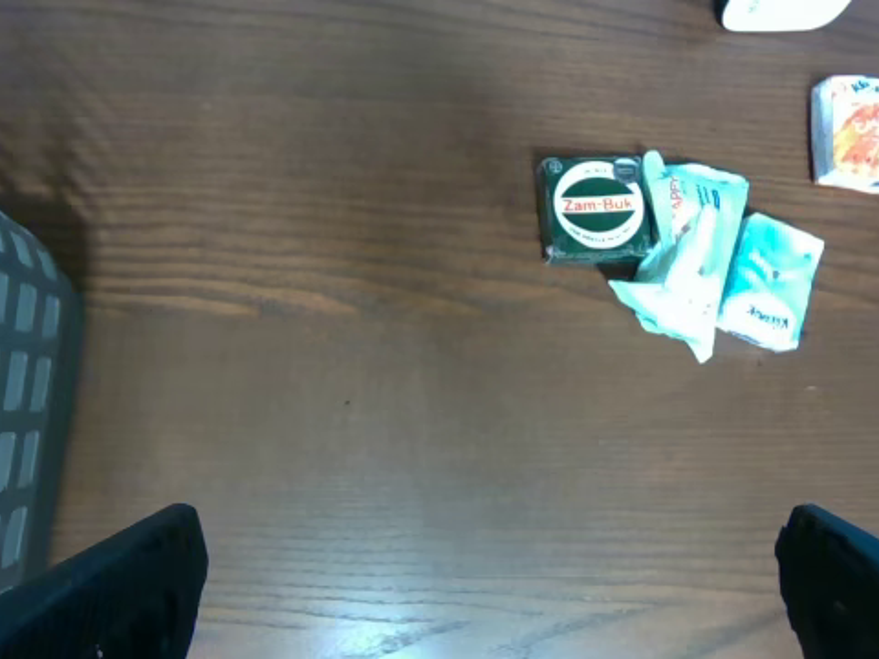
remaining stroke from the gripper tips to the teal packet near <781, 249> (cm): 27.9
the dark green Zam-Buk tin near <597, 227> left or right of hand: right
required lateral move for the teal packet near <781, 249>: right
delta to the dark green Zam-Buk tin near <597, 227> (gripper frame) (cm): right by 6.8 / down by 3.0 / forward by 28.1
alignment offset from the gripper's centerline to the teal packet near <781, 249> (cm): right by 18.2 / down by 4.3
